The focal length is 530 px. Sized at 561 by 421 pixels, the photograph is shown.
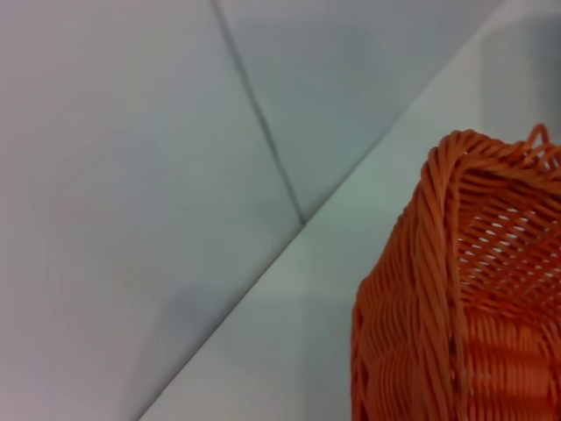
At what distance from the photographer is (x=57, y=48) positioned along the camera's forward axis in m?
0.275

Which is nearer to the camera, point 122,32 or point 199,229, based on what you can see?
point 122,32

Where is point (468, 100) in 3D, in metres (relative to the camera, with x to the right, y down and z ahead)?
(0.198, -0.115, 0.550)

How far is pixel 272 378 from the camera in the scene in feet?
1.431

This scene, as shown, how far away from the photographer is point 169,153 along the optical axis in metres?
0.362

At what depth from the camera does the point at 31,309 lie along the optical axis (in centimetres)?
32.8

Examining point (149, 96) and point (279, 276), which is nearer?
point (149, 96)

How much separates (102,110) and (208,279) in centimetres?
19.1

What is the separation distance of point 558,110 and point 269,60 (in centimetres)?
29.9

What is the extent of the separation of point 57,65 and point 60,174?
6.1 cm

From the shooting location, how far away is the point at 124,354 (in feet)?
1.350

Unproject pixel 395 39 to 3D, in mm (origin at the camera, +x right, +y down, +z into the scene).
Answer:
(114, -165, 509)

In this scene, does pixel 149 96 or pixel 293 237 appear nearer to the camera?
pixel 149 96

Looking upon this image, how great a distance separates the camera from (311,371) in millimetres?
431

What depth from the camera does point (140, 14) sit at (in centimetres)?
30.2

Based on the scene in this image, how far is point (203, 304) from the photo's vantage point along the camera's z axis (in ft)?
1.531

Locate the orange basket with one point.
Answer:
(464,297)

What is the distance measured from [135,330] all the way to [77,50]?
0.709 ft
